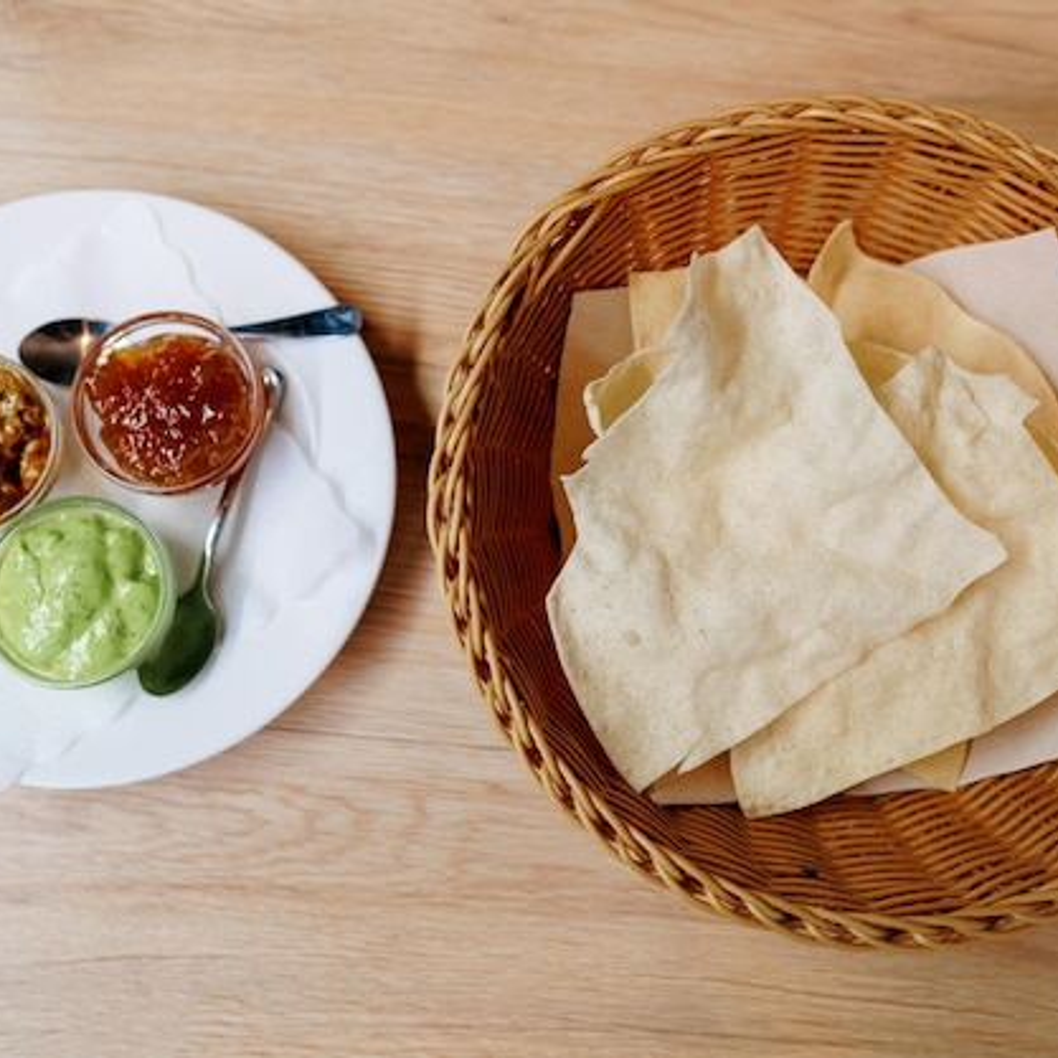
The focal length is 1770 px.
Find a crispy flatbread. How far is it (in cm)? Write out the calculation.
Pixel: (747, 529)
Opposite edges: (640, 787), (823, 305)
Apparent span = sqrt((823 - 640)**2 + (787 - 305)**2) = 516 px
Physical span ~ 16.1 cm
Depth = focal length * physical span / apparent span = 1770 * 16.1 / 516 = 55.2 cm
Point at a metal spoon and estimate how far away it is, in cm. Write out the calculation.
Pixel: (82, 333)
Opposite edges: (19, 351), (364, 318)
Apparent span = sqrt((364 - 19)**2 + (351 - 318)**2) = 347 px
Physical span ~ 11.6 cm
Depth = focal length * physical span / apparent span = 1770 * 11.6 / 347 = 59.2 cm
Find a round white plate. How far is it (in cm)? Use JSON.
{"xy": [267, 536], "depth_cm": 58.0}
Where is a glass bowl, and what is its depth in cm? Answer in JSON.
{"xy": [77, 592], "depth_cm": 55.4}
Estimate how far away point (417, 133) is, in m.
0.623
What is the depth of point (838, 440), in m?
0.556
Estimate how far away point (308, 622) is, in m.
0.570
